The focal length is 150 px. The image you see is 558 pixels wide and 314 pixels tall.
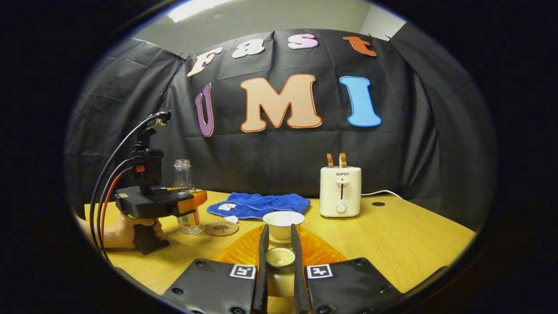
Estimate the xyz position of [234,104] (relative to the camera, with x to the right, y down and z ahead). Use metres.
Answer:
(-0.234, -0.320, 0.699)

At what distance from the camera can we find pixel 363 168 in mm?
572

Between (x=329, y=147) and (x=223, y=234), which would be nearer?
(x=223, y=234)

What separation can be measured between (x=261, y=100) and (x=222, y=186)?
56.5 cm

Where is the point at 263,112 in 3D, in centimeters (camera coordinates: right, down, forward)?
(-7.4, -24.0, 65.8)

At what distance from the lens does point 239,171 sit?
723 mm

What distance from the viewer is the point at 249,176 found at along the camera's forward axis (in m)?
0.714

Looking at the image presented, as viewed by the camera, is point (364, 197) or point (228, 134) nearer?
point (364, 197)

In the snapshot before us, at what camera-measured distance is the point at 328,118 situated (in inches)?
23.97

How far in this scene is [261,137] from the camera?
674 millimetres

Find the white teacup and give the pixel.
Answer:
(283, 223)

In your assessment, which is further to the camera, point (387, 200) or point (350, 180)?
point (387, 200)

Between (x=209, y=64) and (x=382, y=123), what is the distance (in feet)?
3.913

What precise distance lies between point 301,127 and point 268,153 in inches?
8.29

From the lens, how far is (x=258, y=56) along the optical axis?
69.0 centimetres

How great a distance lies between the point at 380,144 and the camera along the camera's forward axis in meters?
0.541

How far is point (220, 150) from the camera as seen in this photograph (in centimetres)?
73.0

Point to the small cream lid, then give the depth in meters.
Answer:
(280, 256), 0.089 meters

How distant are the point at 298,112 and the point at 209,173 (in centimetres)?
60.5
